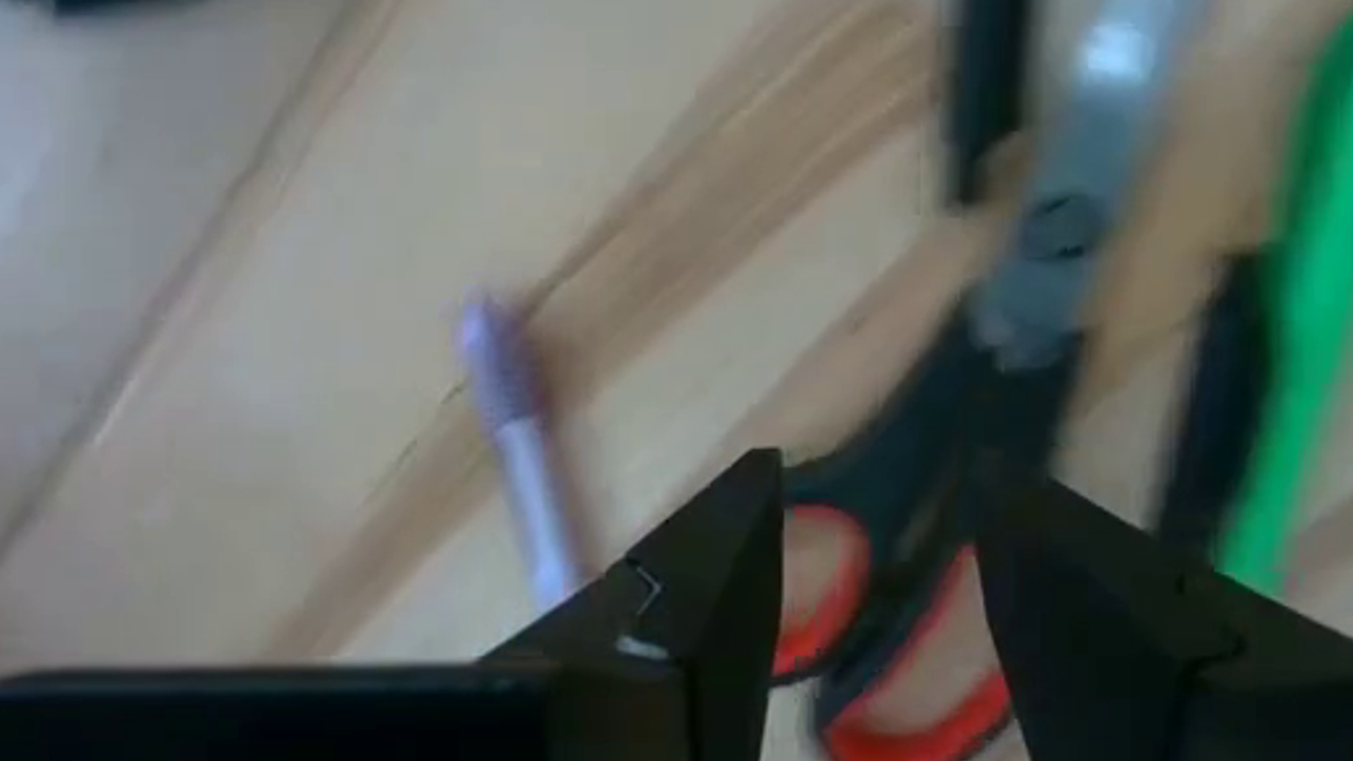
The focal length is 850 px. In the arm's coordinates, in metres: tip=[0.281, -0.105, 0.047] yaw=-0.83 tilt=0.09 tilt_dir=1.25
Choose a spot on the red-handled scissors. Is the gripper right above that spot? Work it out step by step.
Red-handled scissors: pixel (1021, 345)
Where the gripper would land: (868, 356)
Gap right in the picture ~ 0.028 m
Gap up in the picture ~ 0.004 m
Picture right, in the arm's axes = (cos(yaw), sin(yaw)) = (cos(-0.83), sin(-0.83)) = (0.675, -0.738)
Picture up, in the arm's axes = (-sin(yaw), cos(yaw)) = (0.738, 0.675)
Move = gap right * picture right + gap up * picture up = 0.028 * (0.675, -0.738) + 0.004 * (0.738, 0.675) = (0.022, -0.018) m
Goal = tip + move = (0.281, -0.105) + (0.022, -0.018) = (0.303, -0.123) m
Length of the move = sqrt(0.022**2 + (-0.018)**2) = 0.028 m
Lined up (within 0.02 m)? 0.028 >= 0.02, so no
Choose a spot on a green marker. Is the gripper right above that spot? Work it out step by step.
Green marker: pixel (1320, 253)
Where the gripper would land: (868, 356)
Gap right in the picture ~ 0.078 m
Gap up in the picture ~ 0.023 m
Picture right, in the arm's axes = (cos(yaw), sin(yaw)) = (cos(-0.83), sin(-0.83)) = (0.675, -0.738)
Picture up, in the arm's axes = (-sin(yaw), cos(yaw)) = (0.738, 0.675)
Move = gap right * picture right + gap up * picture up = 0.078 * (0.675, -0.738) + 0.023 * (0.738, 0.675) = (0.070, -0.042) m
Goal = tip + move = (0.281, -0.105) + (0.070, -0.042) = (0.351, -0.147) m
Length of the move = sqrt(0.070**2 + (-0.042)**2) = 0.082 m
Lined up (within 0.02 m)? 0.082 >= 0.02, so no
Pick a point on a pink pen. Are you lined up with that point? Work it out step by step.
Pink pen: pixel (523, 426)
Where the gripper would land: (868, 356)
Gap right in the picture ~ -0.070 m
Gap up in the picture ~ -0.016 m
Picture right, in the arm's axes = (cos(yaw), sin(yaw)) = (cos(-0.83), sin(-0.83)) = (0.675, -0.738)
Picture up, in the arm's axes = (-sin(yaw), cos(yaw)) = (0.738, 0.675)
Move = gap right * picture right + gap up * picture up = -0.070 * (0.675, -0.738) + (-0.016) * (0.738, 0.675) = (-0.059, 0.041) m
Goal = tip + move = (0.281, -0.105) + (-0.059, 0.041) = (0.222, -0.064) m
Length of the move = sqrt((-0.059)**2 + 0.041**2) = 0.072 m
Lined up (within 0.02 m)? 0.072 >= 0.02, so no
